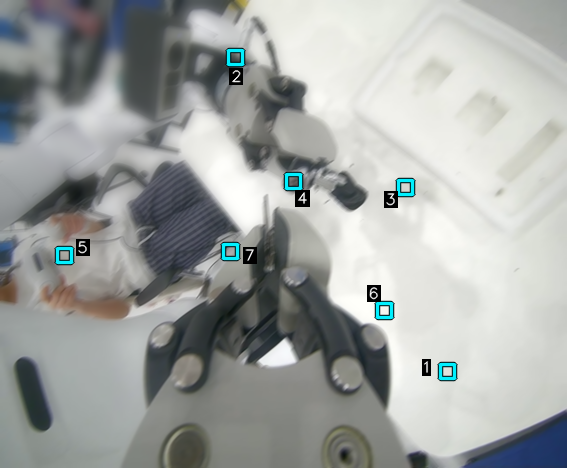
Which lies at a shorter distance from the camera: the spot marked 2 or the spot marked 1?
The spot marked 2 is nearer.
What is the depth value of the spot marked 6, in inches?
About 15.7 in.
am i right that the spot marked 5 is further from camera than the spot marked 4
yep
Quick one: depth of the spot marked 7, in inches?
Depth: 36.1 in.
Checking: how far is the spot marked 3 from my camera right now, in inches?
Close to 14.4 in.
